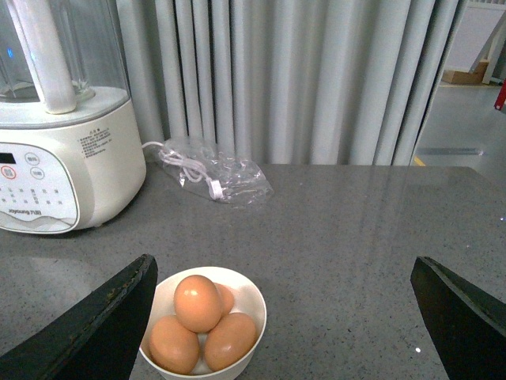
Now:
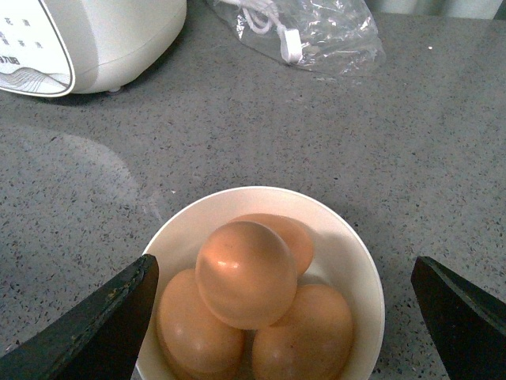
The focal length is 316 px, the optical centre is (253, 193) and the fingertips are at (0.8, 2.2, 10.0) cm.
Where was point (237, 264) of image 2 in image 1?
[194, 291]
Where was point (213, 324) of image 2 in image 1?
[182, 334]
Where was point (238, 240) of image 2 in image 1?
[193, 282]
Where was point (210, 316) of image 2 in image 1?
[181, 329]
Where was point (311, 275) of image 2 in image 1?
[233, 312]
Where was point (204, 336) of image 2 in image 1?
[178, 343]
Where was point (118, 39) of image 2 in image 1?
[107, 194]
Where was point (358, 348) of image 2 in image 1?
[256, 340]
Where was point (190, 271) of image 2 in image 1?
[167, 316]
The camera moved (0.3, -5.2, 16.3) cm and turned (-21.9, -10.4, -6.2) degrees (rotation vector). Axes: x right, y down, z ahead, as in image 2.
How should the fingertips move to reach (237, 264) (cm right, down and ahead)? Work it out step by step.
Match in image 1: (194, 291)
Lens distortion: small
With the camera's turn undone = (194, 291) rotated by (21.9, 10.4, 6.2) degrees = (251, 163)
Shift in y = 163 − 264 = -101 px
Pixels from centre = 163 − 193 = -30 px
Depth = (focal length × move down − pixels from centre × move ahead) ÷ shift = (316 × (-5.2) − (-30) × 16.3) ÷ (-101) = (-1643.2 − (-489)) ÷ (-101) = -1154.2 ÷ (-101) = 11.4 cm
Right of the camera = (x − centre x) × depth ÷ focal length = (237 − 253) × 11.4 ÷ 316 = -0.6 cm
Down from the camera = (y − centre y) × depth ÷ focal length = (264 − 193) × 11.4 ÷ 316 = 2.6 cm
From the fingertips = (right, down, depth) − fingertips = (-0.6, 2.6, 11.4) − (0.8, 2.2, 10.0) = (-1.4, 0.4, 1.4) cm
Between the fingers? maybe
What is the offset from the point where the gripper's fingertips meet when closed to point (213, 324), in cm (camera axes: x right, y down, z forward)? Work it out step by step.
Match in image 1: (182, 334)
Lens distortion: small
With the camera's turn undone = (182, 334) rotated by (21.9, 10.4, 6.2) degrees = (237, 199)
Shift in y = 199 − 324 = -125 px
Pixels from centre = 199 − 193 = 6 px
Depth = (focal length × move down − pixels from centre × move ahead) ÷ shift = (316 × (-5.2) − 6 × 16.3) ÷ (-125) = (-1643.2 − 97.8) ÷ (-125) = -1741 ÷ (-125) = 13.9 cm
Right of the camera = (x − centre x) × depth ÷ focal length = (213 − 253) × 13.9 ÷ 316 = -1.8 cm
Down from the camera = (y − centre y) × depth ÷ focal length = (324 − 193) × 13.9 ÷ 316 = 5.8 cm
From the fingertips = (right, down, depth) − fingertips = (-1.8, 5.8, 13.9) − (0.8, 2.2, 10.0) = (-2.6, 3.6, 3.9) cm
Between the fingers? no
